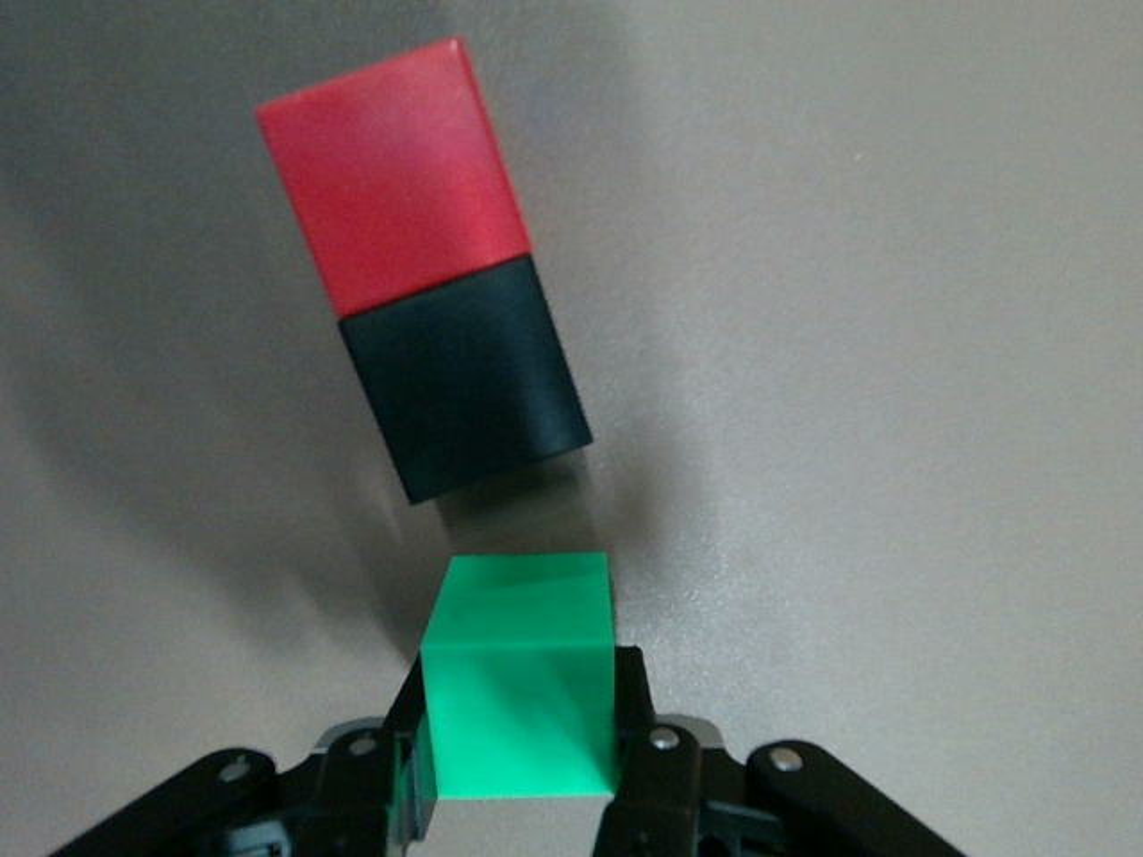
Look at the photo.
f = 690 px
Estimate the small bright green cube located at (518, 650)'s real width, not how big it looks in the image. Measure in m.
Maybe 0.033 meters.
